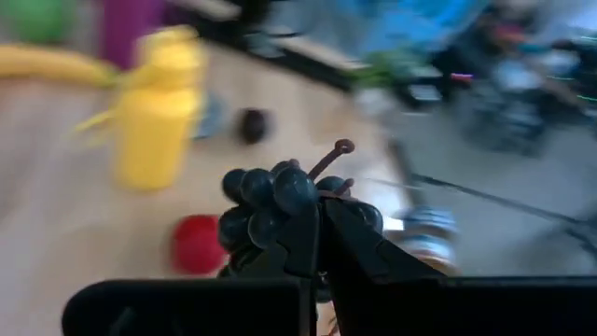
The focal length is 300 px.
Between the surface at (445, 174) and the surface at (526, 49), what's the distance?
About 179.9 centimetres.
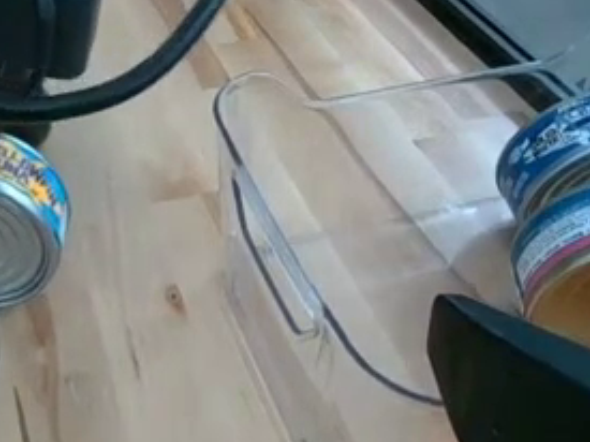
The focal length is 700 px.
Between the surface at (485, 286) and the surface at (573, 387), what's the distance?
About 30.6 centimetres.
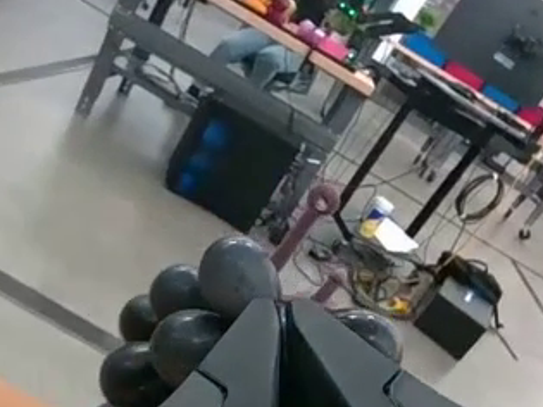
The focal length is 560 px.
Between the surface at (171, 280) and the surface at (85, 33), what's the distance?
About 412.4 centimetres.
